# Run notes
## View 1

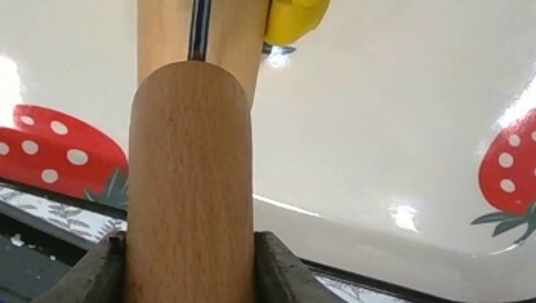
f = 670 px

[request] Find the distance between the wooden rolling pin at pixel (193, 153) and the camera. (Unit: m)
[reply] ~0.136 m.
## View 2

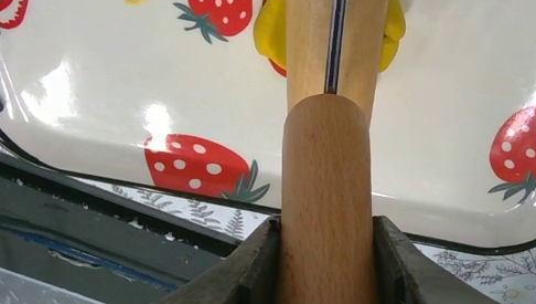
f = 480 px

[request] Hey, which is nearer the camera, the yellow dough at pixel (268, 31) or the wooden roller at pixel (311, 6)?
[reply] The wooden roller.
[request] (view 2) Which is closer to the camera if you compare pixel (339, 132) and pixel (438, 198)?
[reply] Pixel (339, 132).
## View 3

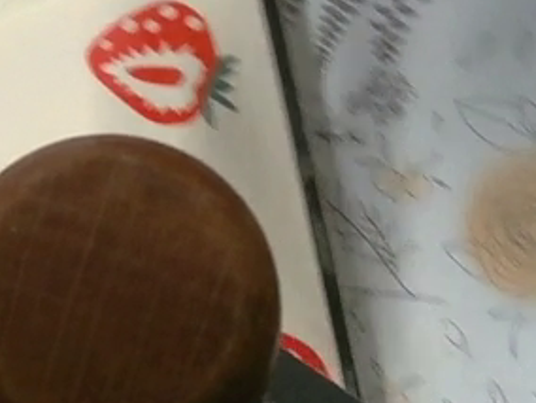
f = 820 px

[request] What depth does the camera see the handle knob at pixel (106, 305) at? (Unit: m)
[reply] ~0.078 m.
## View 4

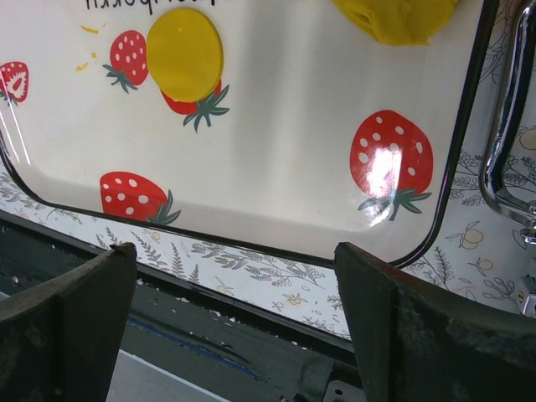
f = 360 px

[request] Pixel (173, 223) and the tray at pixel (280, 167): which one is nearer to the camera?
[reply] The tray at pixel (280, 167).
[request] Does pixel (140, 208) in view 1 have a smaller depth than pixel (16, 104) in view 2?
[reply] Yep.
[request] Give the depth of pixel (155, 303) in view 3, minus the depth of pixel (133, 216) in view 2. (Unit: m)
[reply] -0.286 m.
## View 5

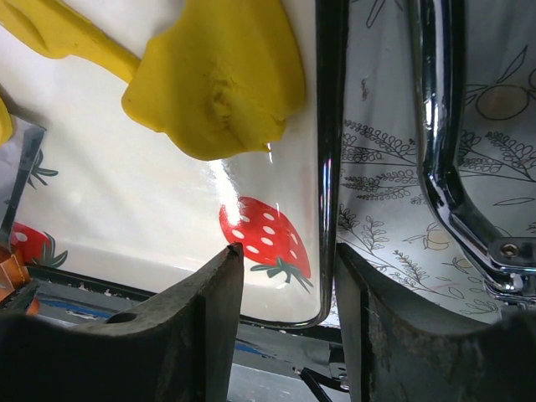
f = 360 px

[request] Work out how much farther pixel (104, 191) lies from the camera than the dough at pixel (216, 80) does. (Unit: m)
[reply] ~0.079 m.
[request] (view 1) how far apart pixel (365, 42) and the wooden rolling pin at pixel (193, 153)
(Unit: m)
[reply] ~0.117 m.
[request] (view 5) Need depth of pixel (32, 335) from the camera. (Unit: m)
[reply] ~0.036 m.
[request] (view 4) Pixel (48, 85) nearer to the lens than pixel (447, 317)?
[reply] Nope.
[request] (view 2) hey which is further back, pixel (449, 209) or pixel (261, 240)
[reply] Pixel (449, 209).
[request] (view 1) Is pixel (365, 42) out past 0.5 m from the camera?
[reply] Nope.
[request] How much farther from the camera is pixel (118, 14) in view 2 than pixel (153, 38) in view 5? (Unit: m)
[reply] 0.169 m.
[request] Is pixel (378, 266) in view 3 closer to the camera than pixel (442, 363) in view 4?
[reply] Nope.
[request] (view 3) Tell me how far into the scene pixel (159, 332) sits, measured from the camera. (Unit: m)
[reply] ~0.079 m.
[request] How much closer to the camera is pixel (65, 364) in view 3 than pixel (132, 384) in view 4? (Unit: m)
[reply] 0.362 m.
